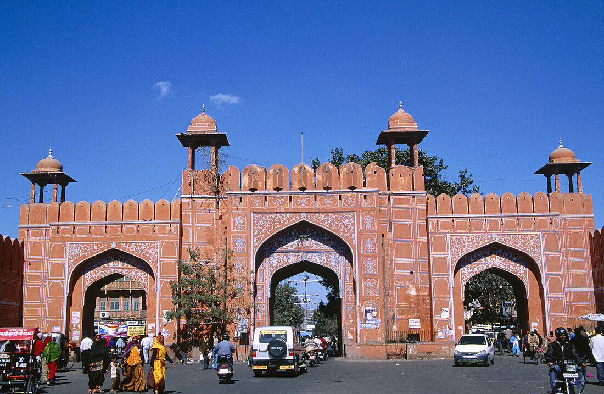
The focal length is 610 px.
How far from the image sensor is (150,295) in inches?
901

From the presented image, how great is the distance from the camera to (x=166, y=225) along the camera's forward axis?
75.5ft

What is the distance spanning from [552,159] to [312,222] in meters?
10.0

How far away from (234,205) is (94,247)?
5487mm

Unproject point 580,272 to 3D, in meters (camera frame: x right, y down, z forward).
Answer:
(10.21, 2.76, 22.56)

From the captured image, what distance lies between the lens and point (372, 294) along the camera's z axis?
22.0 m

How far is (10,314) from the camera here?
854 inches

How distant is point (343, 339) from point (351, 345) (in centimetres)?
99

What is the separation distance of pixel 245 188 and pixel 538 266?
11201 mm

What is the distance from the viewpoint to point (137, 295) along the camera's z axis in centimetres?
4350

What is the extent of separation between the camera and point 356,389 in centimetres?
1168

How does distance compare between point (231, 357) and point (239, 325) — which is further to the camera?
point (239, 325)

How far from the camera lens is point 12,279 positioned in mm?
22031

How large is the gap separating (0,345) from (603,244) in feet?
63.0

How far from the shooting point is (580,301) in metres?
22.3

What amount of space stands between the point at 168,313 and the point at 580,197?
15875mm

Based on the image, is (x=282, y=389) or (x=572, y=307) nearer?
(x=282, y=389)

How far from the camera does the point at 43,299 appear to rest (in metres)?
22.6

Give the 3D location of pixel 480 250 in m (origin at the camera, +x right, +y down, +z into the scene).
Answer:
(6.69, 2.02, 23.08)

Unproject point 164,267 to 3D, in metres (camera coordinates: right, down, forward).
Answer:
(-5.08, 2.59, 22.67)

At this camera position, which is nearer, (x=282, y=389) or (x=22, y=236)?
(x=282, y=389)
